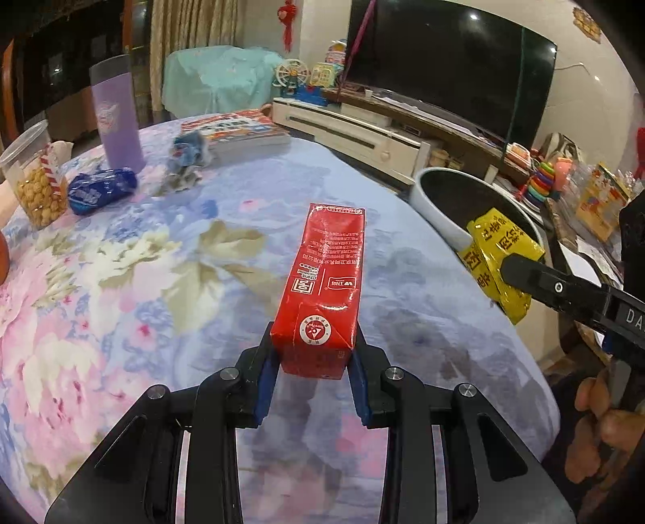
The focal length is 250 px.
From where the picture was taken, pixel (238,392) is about 71 mm away.
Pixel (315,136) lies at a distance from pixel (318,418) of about 1608 mm.
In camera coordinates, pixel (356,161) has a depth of 1374 mm.
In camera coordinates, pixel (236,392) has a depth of 71 mm.
